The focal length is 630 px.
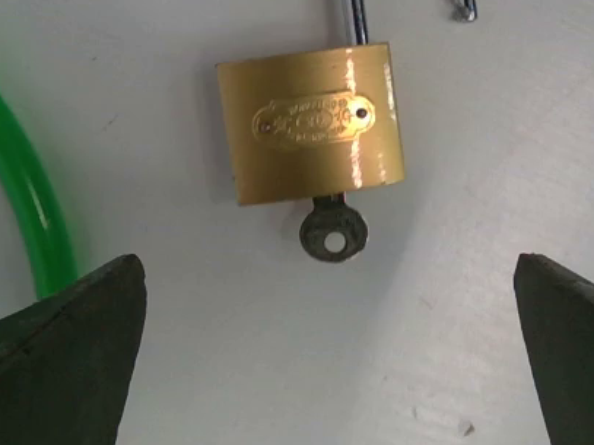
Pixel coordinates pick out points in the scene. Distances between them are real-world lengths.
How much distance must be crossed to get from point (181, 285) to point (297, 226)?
0.039 meters

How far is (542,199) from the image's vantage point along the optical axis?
0.622ft

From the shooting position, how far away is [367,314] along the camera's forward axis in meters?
0.196

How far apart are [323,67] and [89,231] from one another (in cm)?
8.4

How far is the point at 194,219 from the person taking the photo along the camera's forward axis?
0.619 feet

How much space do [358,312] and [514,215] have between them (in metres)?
0.057

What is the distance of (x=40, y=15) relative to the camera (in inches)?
6.94

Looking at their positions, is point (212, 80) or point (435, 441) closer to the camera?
point (212, 80)

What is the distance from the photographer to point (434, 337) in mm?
198

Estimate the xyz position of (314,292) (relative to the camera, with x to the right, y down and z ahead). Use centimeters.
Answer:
(0.6, 2.1, 19.4)

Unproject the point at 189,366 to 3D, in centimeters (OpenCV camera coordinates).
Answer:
(-3.3, 4.4, 19.8)

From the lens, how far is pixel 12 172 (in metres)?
0.177

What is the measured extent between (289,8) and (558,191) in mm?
99

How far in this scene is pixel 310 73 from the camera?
0.538 ft

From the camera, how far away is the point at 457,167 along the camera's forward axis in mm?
187

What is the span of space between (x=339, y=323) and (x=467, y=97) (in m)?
0.079

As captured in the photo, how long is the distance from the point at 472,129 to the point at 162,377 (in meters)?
0.121

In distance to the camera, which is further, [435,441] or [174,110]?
[435,441]

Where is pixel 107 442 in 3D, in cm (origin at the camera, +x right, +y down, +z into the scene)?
(-3.7, 4.4, 12.9)

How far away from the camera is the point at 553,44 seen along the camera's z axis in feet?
0.591
